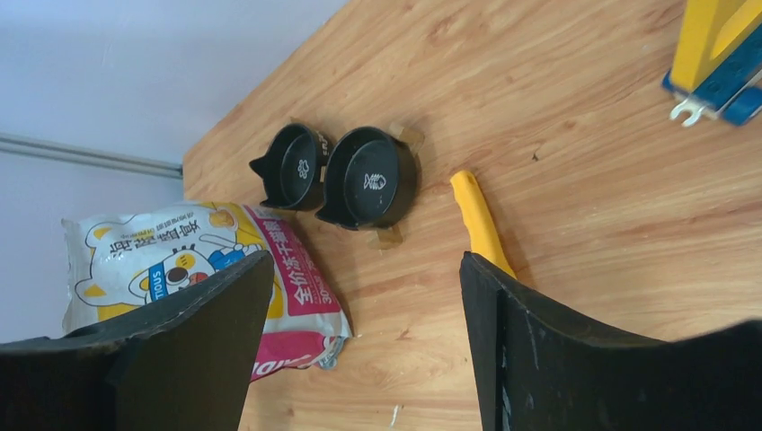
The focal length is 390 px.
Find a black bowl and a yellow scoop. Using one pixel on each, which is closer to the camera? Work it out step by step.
Black bowl: pixel (289, 166), depth ≈ 60.8 cm
Yellow scoop: pixel (469, 197), depth ≈ 39.8 cm
Depths: 39.8 < 60.8
Answer: yellow scoop
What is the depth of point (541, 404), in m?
0.07
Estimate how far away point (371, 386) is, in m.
0.49
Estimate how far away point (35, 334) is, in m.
0.72
